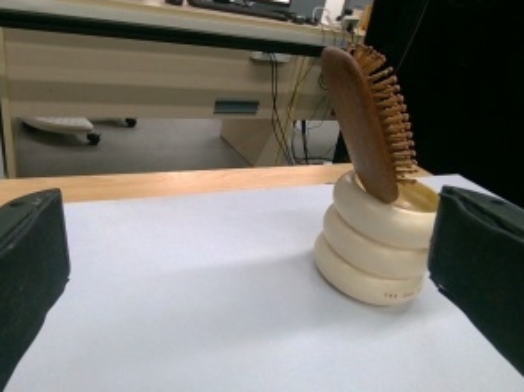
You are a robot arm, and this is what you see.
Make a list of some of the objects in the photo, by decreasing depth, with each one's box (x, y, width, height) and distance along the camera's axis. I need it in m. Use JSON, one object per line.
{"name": "white office chair base", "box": [21, 117, 78, 28], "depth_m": 1.874}
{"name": "white office chair base", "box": [314, 170, 125, 135], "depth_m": 0.322}
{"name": "wooden hairbrush", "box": [322, 44, 95, 160], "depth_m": 0.265}

